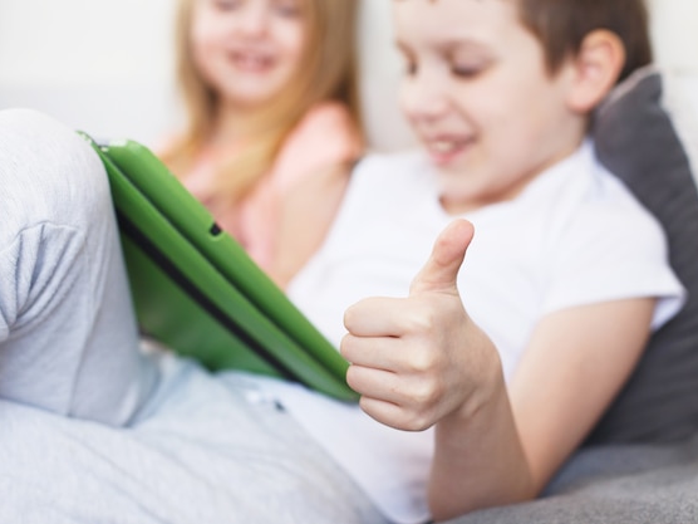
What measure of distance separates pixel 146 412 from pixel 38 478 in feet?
0.56

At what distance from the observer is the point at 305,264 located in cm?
102

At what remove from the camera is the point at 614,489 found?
0.61 meters

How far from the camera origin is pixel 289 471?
64cm

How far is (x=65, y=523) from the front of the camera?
0.52 metres

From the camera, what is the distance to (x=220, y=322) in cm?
70

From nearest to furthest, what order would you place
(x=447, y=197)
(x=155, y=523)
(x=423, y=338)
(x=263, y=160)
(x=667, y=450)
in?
(x=423, y=338) < (x=155, y=523) < (x=667, y=450) < (x=447, y=197) < (x=263, y=160)

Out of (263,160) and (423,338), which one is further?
(263,160)

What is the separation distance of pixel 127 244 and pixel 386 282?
246mm

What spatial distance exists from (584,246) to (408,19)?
278 millimetres

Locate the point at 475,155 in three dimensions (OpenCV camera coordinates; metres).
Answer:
(0.13, -0.11, 0.82)

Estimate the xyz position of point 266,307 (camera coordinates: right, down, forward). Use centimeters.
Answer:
(-6, 3, 62)

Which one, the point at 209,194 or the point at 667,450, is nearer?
the point at 667,450

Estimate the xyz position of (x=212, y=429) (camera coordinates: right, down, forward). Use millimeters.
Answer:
(-114, 140, 684)

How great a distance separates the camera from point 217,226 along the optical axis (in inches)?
22.8

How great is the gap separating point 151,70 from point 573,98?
0.77 m

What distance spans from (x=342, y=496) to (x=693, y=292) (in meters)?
0.37

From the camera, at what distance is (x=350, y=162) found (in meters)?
1.06

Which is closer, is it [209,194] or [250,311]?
[250,311]

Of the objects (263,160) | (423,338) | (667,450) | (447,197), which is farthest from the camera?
(263,160)

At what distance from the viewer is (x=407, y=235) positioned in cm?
82

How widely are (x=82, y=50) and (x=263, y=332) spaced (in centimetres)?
89

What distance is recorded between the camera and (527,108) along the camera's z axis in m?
0.80
